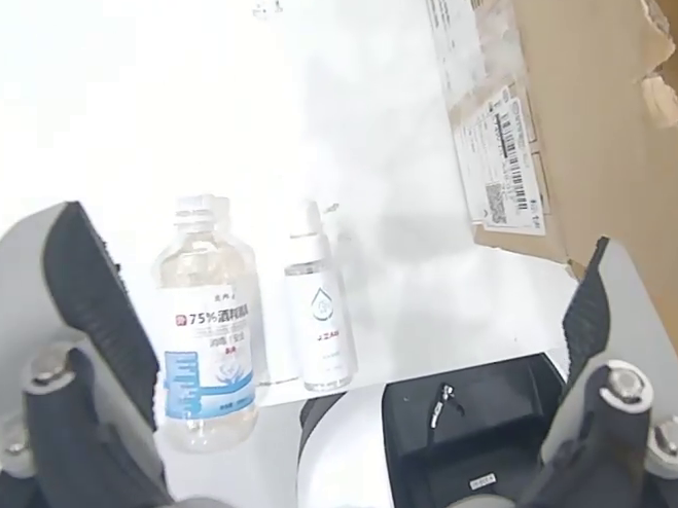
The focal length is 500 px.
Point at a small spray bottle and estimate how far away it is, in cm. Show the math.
Pixel: (318, 310)
Edge pixels: (296, 205), (334, 392)
Size in pixels = √((334 − 296)² + (392 − 205)²) = 191 px
Real size ≈ 14.6 cm
Distance from the camera = focal length × real size / size in pixels = 500 × 14.6 / 191 = 38.2 cm
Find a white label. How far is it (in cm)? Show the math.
Pixel: (208, 339)
Edge pixels: (204, 286), (211, 418)
Size in pixels = √((211 − 204)² + (418 − 286)²) = 132 px
Real size ≈ 8.9 cm
Distance from the camera = focal length × real size / size in pixels = 500 × 8.9 / 132 = 33.7 cm
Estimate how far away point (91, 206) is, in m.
0.388
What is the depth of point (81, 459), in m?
0.067
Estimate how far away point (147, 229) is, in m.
0.391
